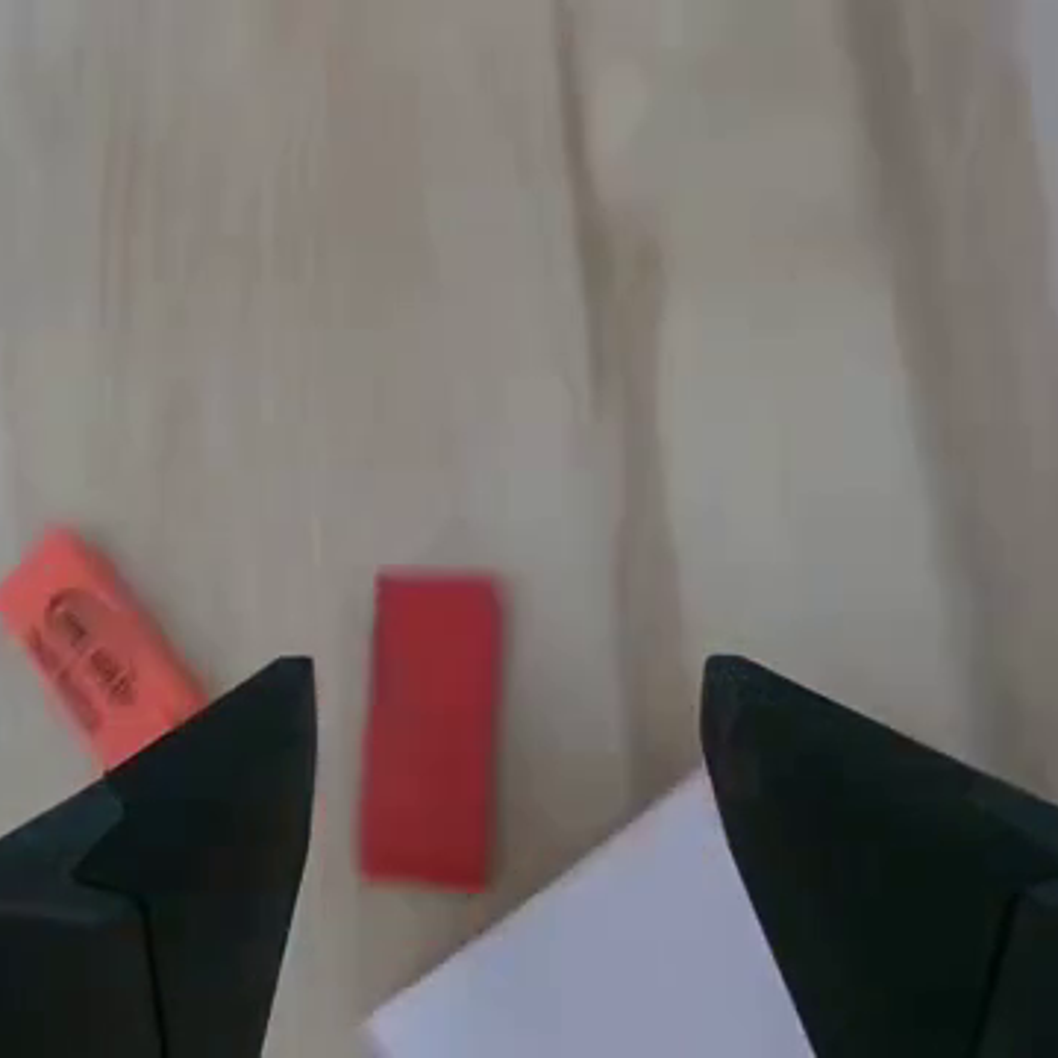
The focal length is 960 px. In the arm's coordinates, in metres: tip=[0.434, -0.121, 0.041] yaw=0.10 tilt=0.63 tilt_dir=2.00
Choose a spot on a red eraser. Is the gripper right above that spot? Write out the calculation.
Red eraser: pixel (436, 606)
Going straight down, the gripper lands at: (557, 722)
Gap right in the image ≈ -0.019 m
Gap up in the image ≈ 0.019 m
Image right, in the arm's axes = (cos(yaw), sin(yaw)) = (cos(0.10), sin(0.10)) = (0.995, 0.100)
Image up, in the arm's axes = (-sin(yaw), cos(yaw)) = (-0.100, 0.995)
Move = gap right * image right + gap up * image up = -0.019 * (0.995, 0.100) + 0.019 * (-0.100, 0.995) = (-0.021, 0.017) m
Goal = tip + move = (0.434, -0.121) + (-0.021, 0.017) = (0.413, -0.104) m
Distance to move = sqrt((-0.021)^2 + 0.017^2) = 0.027 m
Lined up (within 0.02 m)? 0.027 >= 0.02, so no
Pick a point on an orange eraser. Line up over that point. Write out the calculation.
Orange eraser: pixel (116, 677)
Going straight down, the gripper lands at: (557, 722)
Gap right in the image ≈ -0.077 m
Gap up in the image ≈ 0.009 m
Image right, in the arm's axes = (cos(yaw), sin(yaw)) = (cos(0.10), sin(0.10)) = (0.995, 0.100)
Image up, in the arm's axes = (-sin(yaw), cos(yaw)) = (-0.100, 0.995)
Move = gap right * image right + gap up * image up = -0.077 * (0.995, 0.100) + 0.009 * (-0.100, 0.995) = (-0.078, 0.001) m
Goal = tip + move = (0.434, -0.121) + (-0.078, 0.001) = (0.356, -0.120) m
Distance to move = sqrt((-0.078)^2 + 0.001^2) = 0.078 m
Already lined up (within 0.02 m)? 0.078 >= 0.02, so no
